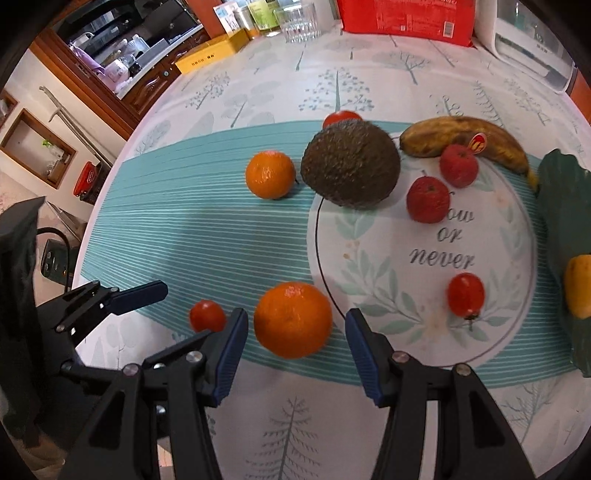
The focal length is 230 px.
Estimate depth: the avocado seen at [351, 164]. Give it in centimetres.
11.6 cm

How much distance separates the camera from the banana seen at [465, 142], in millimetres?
133 mm

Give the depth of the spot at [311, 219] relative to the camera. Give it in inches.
6.7 in

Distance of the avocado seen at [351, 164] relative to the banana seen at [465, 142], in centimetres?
12.2 cm

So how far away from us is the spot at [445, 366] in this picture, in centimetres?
11.3 cm

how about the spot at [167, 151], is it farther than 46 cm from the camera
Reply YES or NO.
NO

